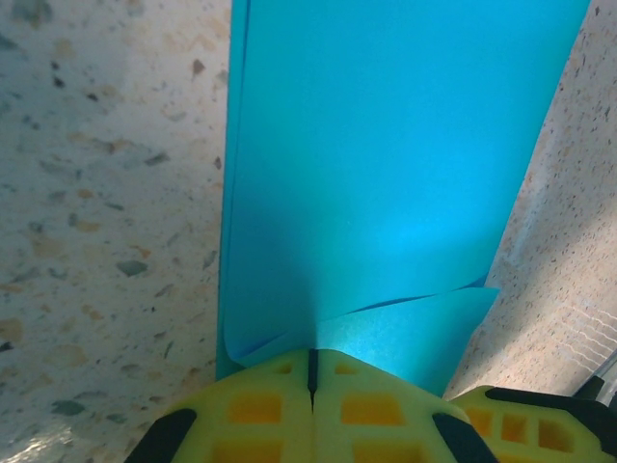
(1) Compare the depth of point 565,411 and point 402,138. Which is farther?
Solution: point 565,411
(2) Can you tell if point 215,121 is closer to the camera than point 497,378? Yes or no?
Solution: Yes
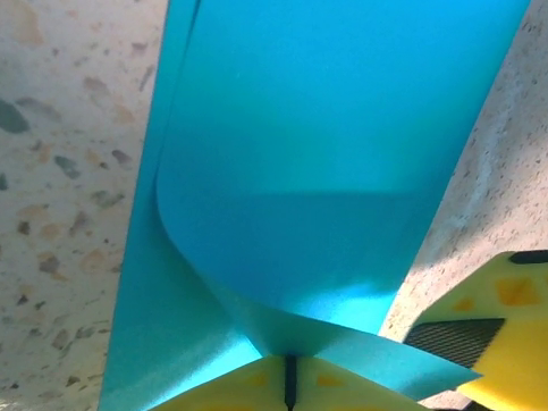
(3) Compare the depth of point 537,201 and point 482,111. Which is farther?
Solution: point 537,201
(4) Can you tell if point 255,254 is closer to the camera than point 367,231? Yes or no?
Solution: Yes
